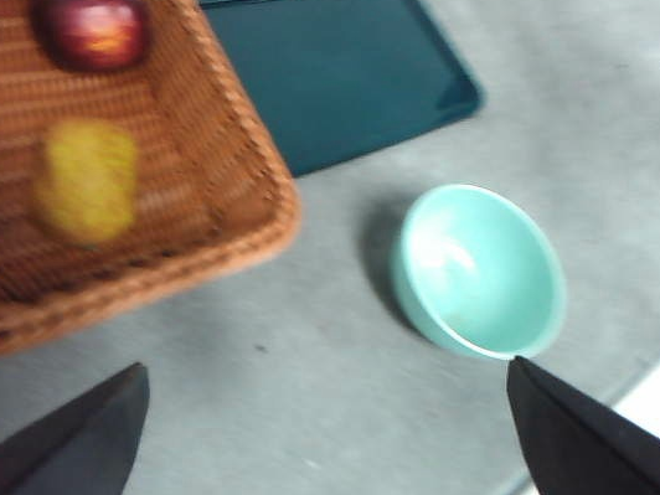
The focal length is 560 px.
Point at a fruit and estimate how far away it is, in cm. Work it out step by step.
Location: (86, 174)
Opposite edges: (84, 118), (84, 246)
Apparent span = 246 − 118 = 128 px
Actual span ≈ 6.7 cm
Distance from the camera = focal length × actual span ÷ apparent span = 560 × 6.7 ÷ 128 = 29.3 cm
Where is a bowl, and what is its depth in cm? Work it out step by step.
Location: (479, 285)
Opposite edges: (392, 254), (564, 289)
Apparent span = √((564 − 392)² + (289 − 254)²) = 176 px
Actual span ≈ 12.2 cm
Distance from the camera = focal length × actual span ÷ apparent span = 560 × 12.2 ÷ 176 = 38.8 cm
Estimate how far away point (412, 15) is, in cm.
53.1
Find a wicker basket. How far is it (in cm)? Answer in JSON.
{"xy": [217, 209], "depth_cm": 35.4}
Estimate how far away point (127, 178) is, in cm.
29.7
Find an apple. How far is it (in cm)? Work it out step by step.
Location: (91, 16)
Opposite edges: (34, 16), (147, 16)
Apparent span = 147 − 34 = 113 px
Actual span ≈ 6.3 cm
Distance from the camera = focal length × actual span ÷ apparent span = 560 × 6.3 ÷ 113 = 31.2 cm
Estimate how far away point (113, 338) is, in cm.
31.5
